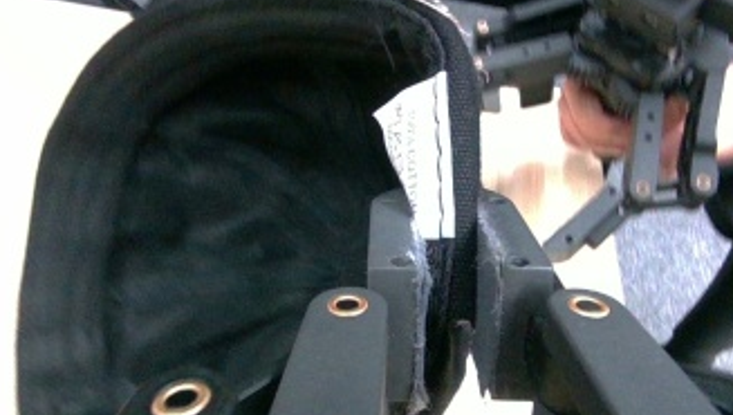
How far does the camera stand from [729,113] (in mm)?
245

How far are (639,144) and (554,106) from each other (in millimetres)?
177

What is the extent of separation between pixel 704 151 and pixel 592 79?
0.193ft

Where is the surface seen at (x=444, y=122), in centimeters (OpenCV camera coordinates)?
(1.5, -1.7, 9.4)

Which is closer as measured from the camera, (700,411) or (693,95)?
(700,411)

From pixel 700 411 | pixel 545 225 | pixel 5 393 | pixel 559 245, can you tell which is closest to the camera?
pixel 700 411

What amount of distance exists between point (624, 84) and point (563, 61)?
0.029m

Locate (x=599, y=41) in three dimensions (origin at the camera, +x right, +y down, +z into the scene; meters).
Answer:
(0.104, -0.074, 0.209)

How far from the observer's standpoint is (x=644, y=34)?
0.198 metres

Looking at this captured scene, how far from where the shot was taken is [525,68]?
22.6 cm

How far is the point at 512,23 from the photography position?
0.236 m

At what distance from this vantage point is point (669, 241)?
3.695 ft

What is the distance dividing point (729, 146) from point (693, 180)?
0.300ft

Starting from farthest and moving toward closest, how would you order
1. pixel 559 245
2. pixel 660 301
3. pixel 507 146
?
pixel 660 301 > pixel 507 146 > pixel 559 245

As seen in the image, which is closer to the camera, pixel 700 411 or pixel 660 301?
pixel 700 411

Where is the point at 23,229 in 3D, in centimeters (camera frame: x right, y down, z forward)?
(-18.6, 1.2, 27.5)

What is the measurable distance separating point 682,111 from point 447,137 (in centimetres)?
17.5

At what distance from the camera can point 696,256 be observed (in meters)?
1.105

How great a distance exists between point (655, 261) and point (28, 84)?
119.6 cm

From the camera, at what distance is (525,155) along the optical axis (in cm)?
33.0

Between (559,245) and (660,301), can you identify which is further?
(660,301)

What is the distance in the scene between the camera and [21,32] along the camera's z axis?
36.3 cm

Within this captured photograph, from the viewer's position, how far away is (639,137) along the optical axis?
194 millimetres
